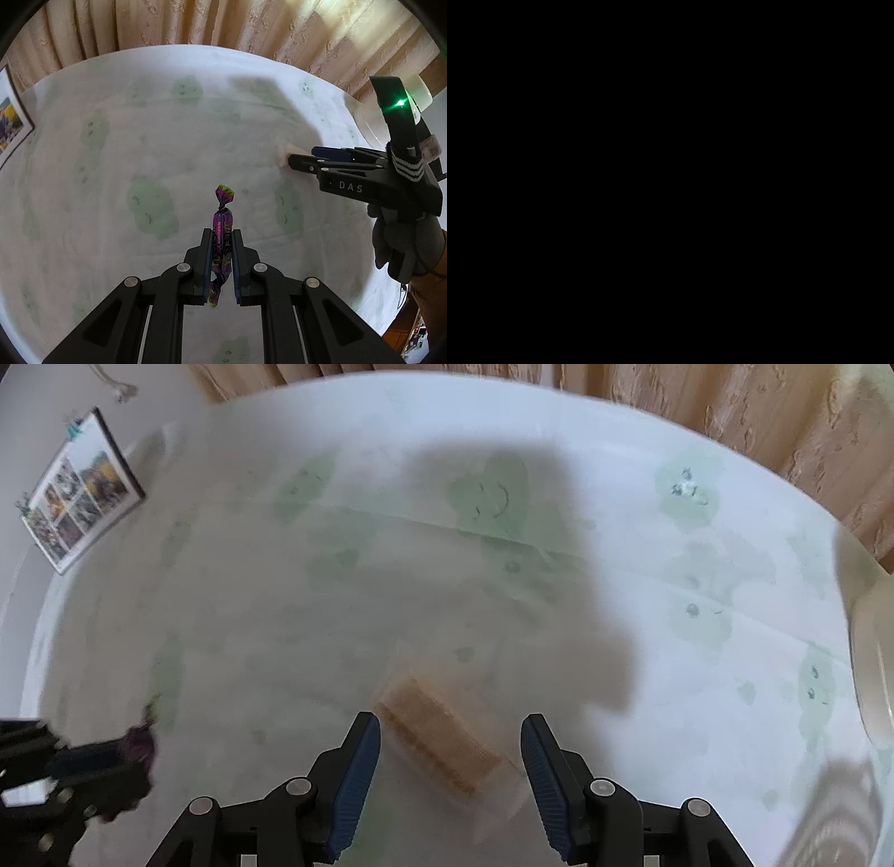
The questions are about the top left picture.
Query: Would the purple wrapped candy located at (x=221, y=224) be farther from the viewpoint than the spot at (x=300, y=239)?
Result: no
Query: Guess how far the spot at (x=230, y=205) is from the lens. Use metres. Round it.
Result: Roughly 0.18 m from the viewpoint.
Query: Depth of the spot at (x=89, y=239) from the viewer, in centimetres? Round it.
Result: 13 cm.
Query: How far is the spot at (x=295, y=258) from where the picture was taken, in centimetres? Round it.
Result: Somewhere near 18 cm.
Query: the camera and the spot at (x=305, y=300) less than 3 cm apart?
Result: no
